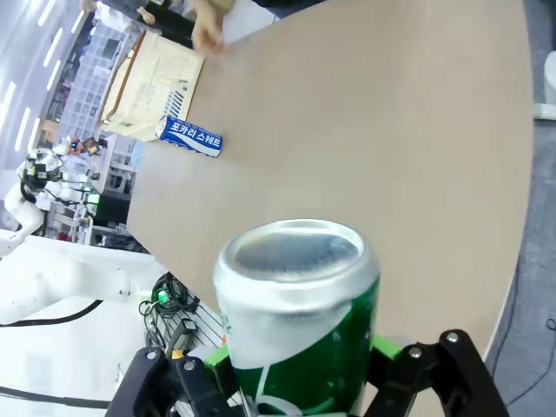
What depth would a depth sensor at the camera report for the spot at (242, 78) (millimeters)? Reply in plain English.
Seen from the camera, the spot at (242, 78) lies at a depth of 600mm.
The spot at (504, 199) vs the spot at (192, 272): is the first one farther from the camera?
no
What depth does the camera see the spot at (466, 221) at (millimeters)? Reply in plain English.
The spot at (466, 221) has a depth from the camera of 229mm.
